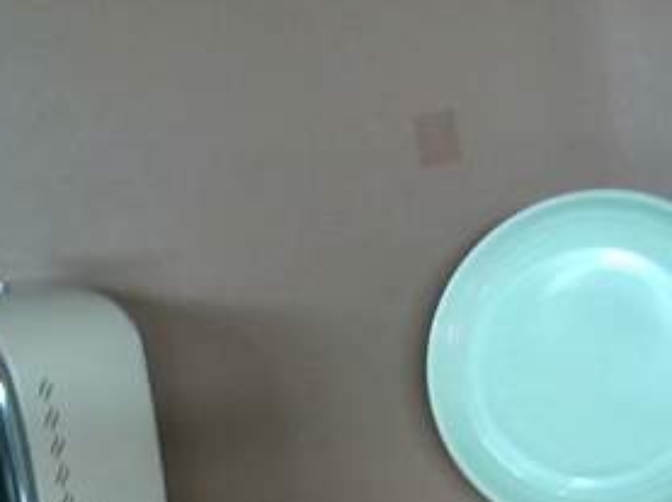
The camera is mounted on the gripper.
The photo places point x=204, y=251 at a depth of 57.3 cm.
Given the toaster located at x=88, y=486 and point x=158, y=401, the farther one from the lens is point x=158, y=401.
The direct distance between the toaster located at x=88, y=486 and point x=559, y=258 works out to 28.1 cm.
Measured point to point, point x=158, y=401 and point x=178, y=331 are 4.4 cm apart.
